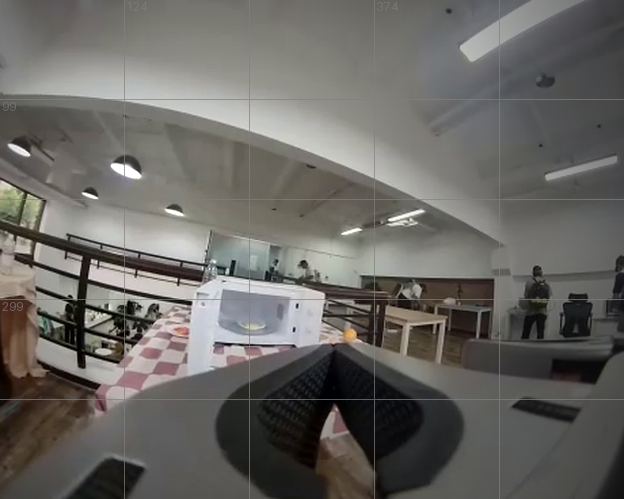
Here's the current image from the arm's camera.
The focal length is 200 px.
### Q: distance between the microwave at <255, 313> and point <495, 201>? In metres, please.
4.53 m.

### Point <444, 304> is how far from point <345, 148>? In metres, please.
4.18 m.

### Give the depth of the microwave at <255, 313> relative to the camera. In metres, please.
0.93 m.

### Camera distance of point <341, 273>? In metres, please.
5.38 m.

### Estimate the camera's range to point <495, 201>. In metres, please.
3.04 m.

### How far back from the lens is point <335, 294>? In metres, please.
1.74 m.

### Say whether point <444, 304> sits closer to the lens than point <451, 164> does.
No.

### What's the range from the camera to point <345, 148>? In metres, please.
1.83 m.

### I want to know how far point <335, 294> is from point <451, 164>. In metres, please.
2.55 m.

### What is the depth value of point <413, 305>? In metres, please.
4.10 m.

